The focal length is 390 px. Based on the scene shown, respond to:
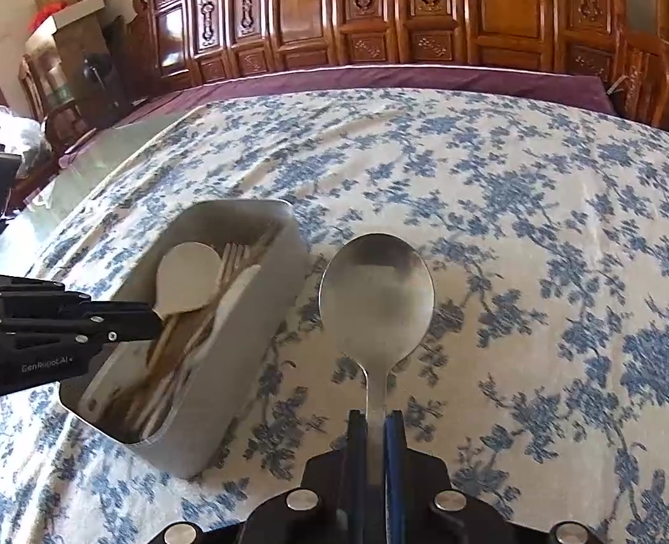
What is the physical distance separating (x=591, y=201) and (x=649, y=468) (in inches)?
10.30

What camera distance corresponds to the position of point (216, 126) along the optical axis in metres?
0.655

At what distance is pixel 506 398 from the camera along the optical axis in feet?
0.677

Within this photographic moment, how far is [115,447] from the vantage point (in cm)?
23.7

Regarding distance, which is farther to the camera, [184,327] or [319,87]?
[319,87]

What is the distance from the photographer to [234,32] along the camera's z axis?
1349mm

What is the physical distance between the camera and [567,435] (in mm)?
179

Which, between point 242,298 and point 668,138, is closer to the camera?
point 242,298

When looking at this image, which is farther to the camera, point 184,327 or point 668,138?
point 668,138

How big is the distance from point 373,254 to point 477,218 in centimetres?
21.1

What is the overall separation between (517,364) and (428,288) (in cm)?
12.3

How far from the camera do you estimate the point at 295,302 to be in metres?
0.299

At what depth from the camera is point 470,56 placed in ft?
3.392

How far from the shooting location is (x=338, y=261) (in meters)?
0.147

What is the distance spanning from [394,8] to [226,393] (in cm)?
127.7

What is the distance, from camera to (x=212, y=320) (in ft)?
0.972

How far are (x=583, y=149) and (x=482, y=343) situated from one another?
0.327 m

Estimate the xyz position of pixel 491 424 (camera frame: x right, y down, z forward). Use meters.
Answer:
(0.089, 0.086, 0.197)

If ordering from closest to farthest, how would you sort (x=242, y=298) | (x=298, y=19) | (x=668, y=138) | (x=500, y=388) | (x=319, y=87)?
(x=500, y=388) < (x=242, y=298) < (x=668, y=138) < (x=319, y=87) < (x=298, y=19)

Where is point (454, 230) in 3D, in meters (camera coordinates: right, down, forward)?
(0.101, -0.037, 0.321)

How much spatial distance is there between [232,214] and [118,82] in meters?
1.863

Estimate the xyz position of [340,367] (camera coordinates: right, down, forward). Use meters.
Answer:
(0.003, 0.061, 0.248)

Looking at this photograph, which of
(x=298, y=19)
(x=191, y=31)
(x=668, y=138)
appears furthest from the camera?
(x=191, y=31)
